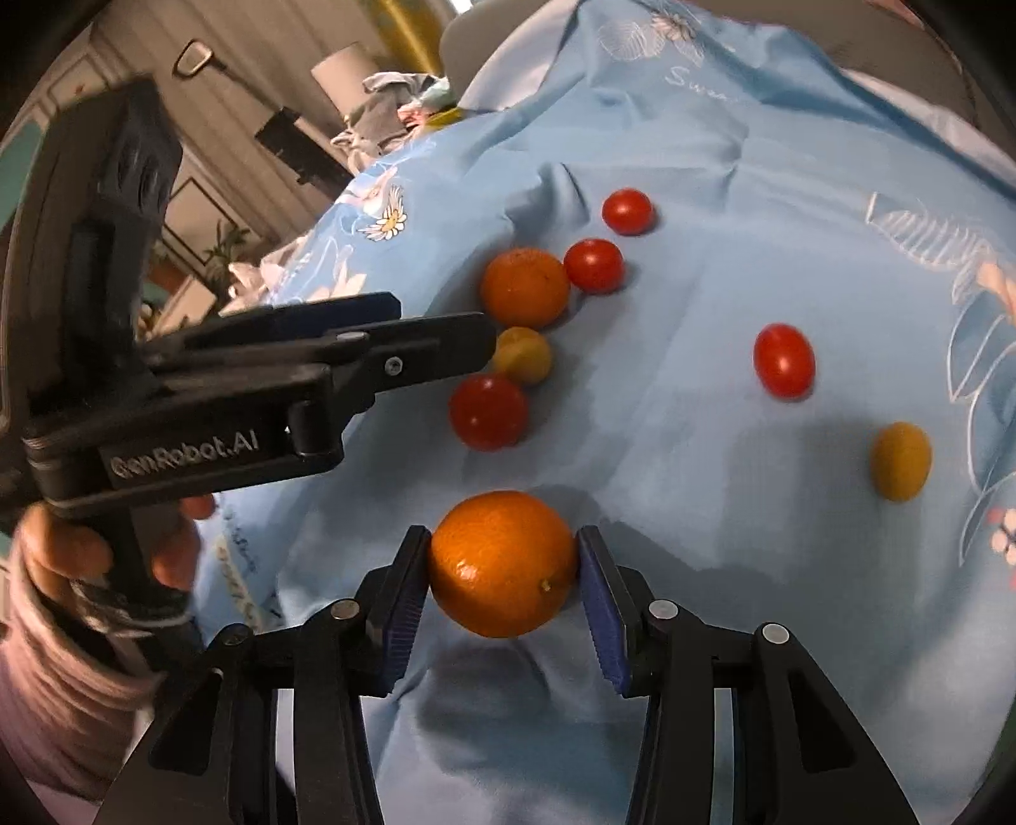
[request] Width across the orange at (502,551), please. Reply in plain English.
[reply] Width-wise, the orange at (502,551) comes in at 0.041 m.
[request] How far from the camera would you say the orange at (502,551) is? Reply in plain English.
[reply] From the viewpoint of this photo, the orange at (502,551) is 0.098 m away.
